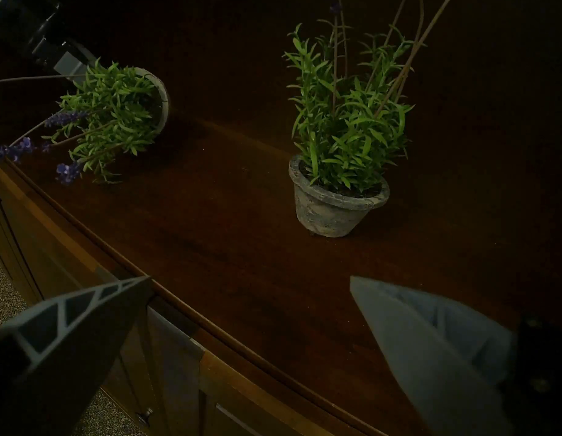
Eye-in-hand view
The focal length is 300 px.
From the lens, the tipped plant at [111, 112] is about 0.29 m away.
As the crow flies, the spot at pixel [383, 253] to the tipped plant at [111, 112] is 0.32 m.
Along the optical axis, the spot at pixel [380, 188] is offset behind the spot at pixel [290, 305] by 0.05 m.
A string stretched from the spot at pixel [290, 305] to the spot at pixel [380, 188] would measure 0.14 m.
